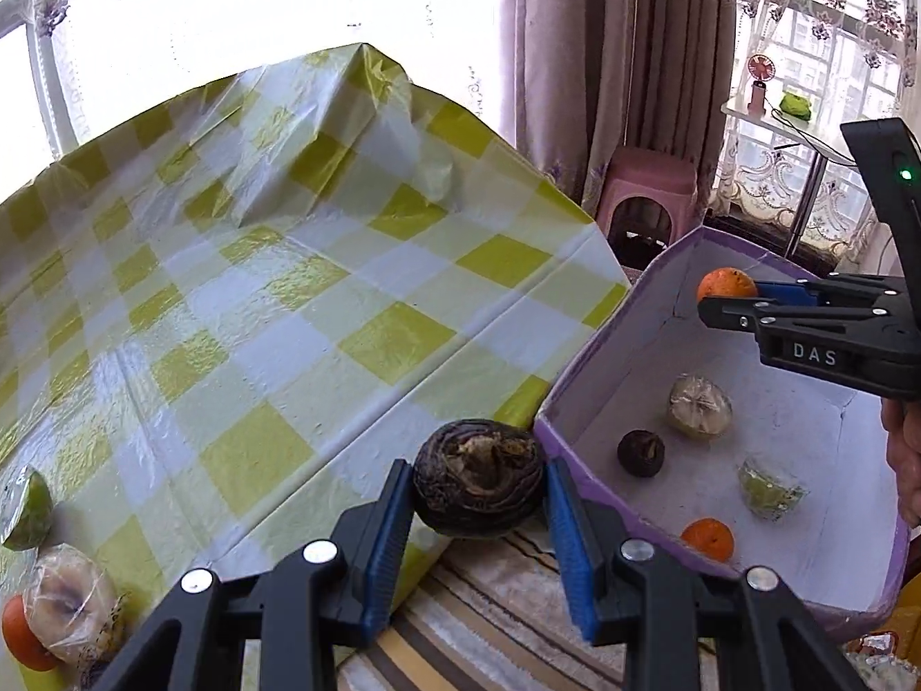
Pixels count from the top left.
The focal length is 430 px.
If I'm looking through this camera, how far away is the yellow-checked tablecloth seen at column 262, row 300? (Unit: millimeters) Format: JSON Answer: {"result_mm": 297}
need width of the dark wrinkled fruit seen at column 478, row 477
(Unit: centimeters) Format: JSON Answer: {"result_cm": 3.7}
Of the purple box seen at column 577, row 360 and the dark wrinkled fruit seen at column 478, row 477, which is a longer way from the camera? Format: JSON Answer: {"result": "purple box"}
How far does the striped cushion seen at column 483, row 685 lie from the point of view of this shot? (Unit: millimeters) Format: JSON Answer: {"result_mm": 131}
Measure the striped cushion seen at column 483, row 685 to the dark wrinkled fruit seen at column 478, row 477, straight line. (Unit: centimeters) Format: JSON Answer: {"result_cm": 9.7}
